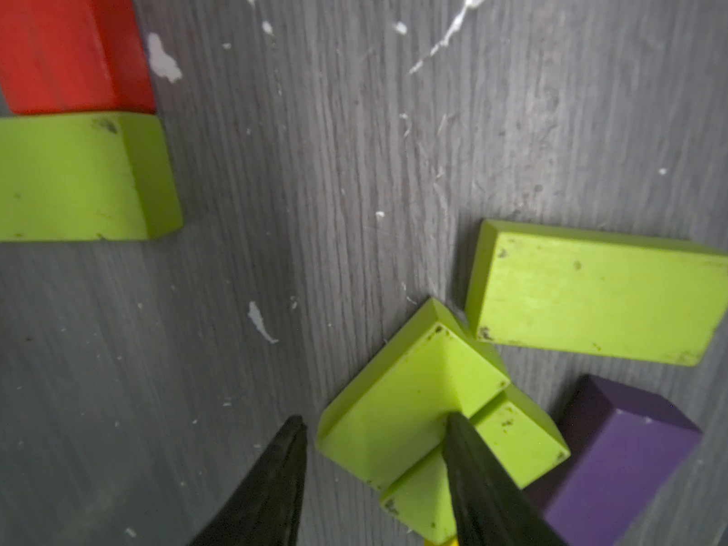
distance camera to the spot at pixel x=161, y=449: 0.13 meters
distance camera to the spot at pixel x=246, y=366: 0.11 meters
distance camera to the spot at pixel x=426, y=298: 0.10 meters
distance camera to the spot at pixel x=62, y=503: 0.15 meters
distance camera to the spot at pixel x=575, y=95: 0.07 meters
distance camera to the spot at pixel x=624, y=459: 0.09 meters
